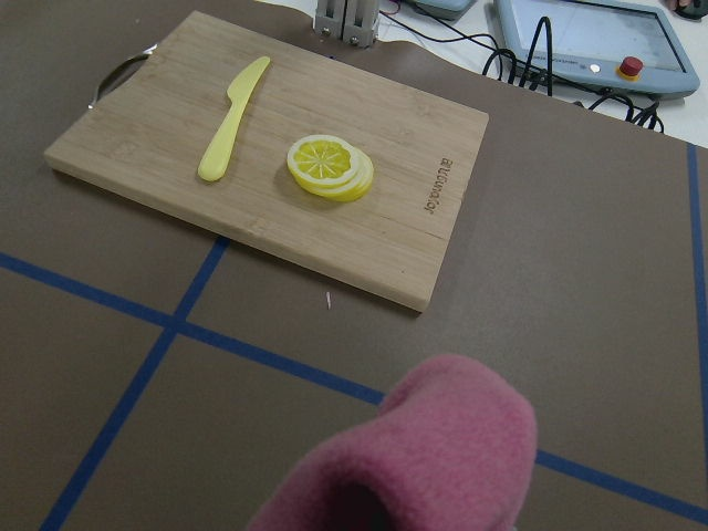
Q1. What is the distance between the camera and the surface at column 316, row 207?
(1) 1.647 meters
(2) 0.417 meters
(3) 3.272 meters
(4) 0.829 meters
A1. (2) 0.417 meters

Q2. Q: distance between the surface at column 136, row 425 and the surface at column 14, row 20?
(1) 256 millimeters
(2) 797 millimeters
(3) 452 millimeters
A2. (3) 452 millimeters

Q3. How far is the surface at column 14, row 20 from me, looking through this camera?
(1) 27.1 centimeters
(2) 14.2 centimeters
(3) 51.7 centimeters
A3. (3) 51.7 centimeters

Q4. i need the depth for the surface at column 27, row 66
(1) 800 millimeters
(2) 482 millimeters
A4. (2) 482 millimeters

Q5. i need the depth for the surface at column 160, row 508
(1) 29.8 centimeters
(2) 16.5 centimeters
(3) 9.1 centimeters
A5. (1) 29.8 centimeters

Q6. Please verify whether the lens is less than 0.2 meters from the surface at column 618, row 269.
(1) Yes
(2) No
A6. (2) No

